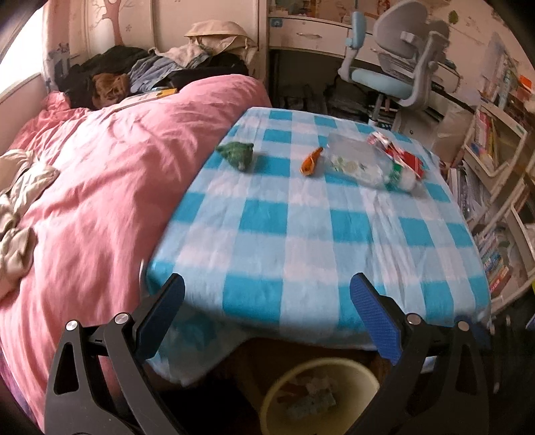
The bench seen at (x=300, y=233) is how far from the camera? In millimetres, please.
230 millimetres
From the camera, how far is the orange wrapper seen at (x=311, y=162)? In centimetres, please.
30.4 centimetres
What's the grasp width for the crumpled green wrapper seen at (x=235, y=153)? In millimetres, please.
50 millimetres
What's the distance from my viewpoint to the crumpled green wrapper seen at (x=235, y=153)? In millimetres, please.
295 millimetres
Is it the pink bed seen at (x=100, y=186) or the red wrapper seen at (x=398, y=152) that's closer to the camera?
the pink bed
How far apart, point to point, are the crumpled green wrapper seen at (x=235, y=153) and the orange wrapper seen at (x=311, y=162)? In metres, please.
0.115 metres
